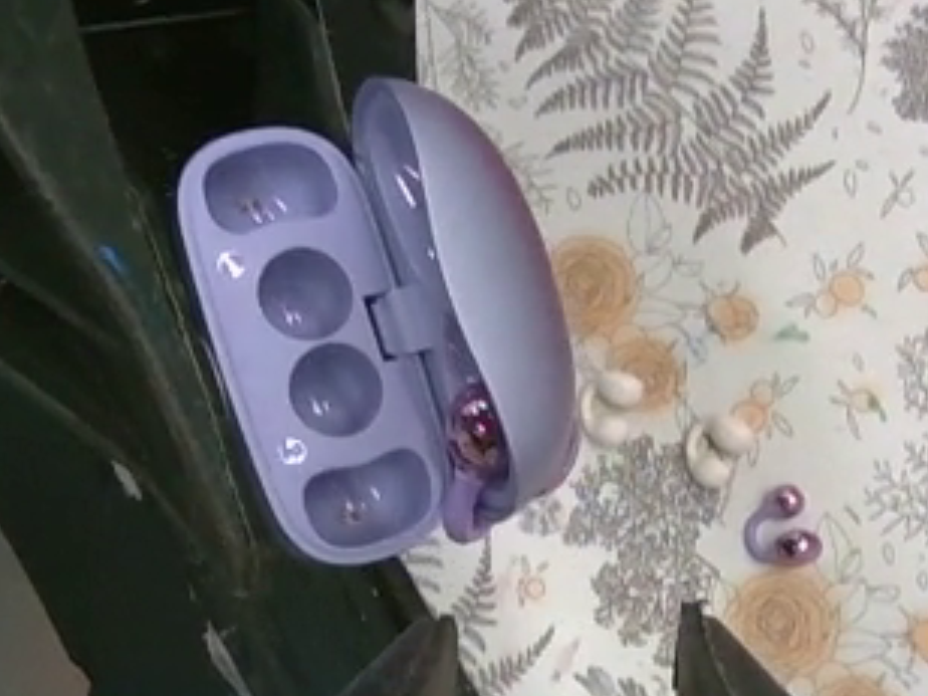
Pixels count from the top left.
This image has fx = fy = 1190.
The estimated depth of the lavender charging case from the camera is 172 mm.
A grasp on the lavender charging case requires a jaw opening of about 48 mm.
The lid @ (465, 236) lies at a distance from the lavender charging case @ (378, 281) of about 23 mm.
